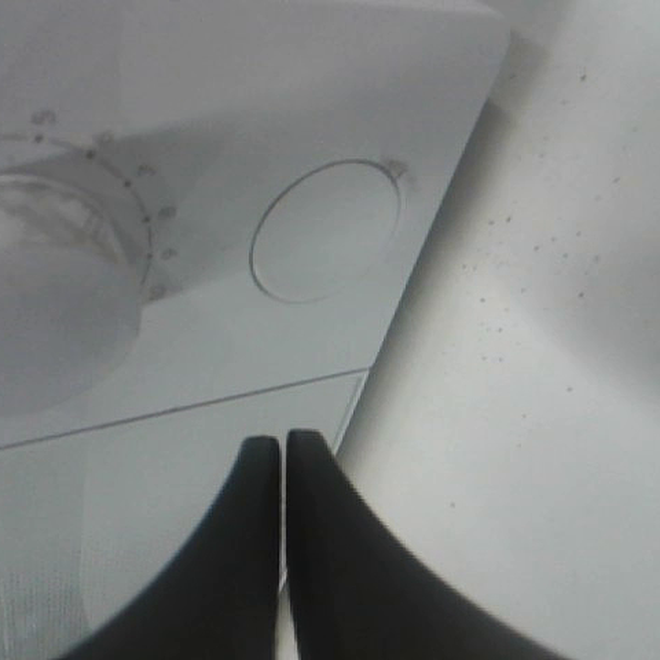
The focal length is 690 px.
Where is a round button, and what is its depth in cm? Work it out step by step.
Location: (327, 227)
Opposite edges: (261, 288), (388, 176)
Apparent size = sqrt((388 - 261)^2 + (288 - 176)^2) = 169 px
True size ≈ 3.3 cm
Depth = focal length * true size / apparent size = 690 * 3.3 / 169 = 13.5 cm
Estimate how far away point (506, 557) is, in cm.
17.1
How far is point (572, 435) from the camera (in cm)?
14.9
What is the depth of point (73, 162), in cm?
10.5
